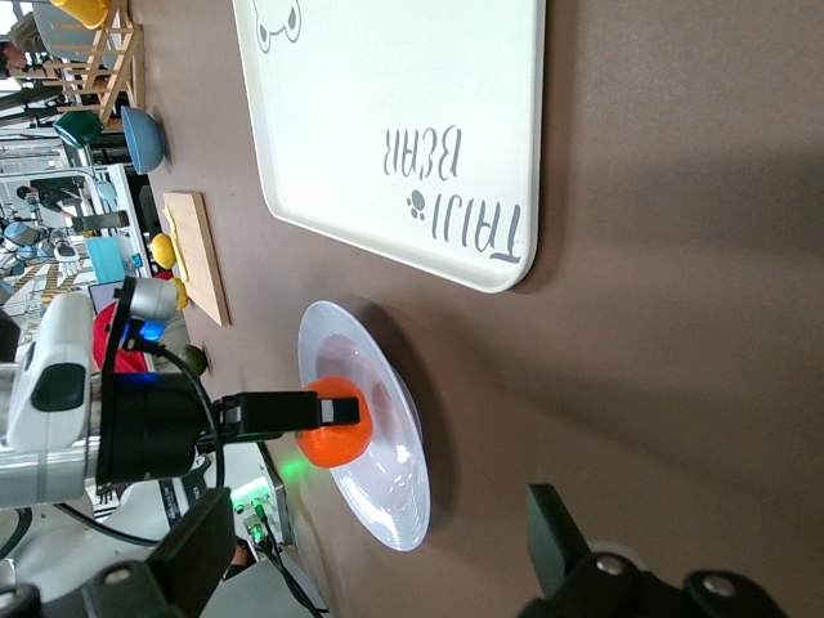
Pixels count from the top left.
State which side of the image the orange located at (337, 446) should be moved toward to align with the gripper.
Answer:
right
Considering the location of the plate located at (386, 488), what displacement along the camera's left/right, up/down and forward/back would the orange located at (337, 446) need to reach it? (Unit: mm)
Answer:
right by 40mm / down by 45mm / forward by 25mm
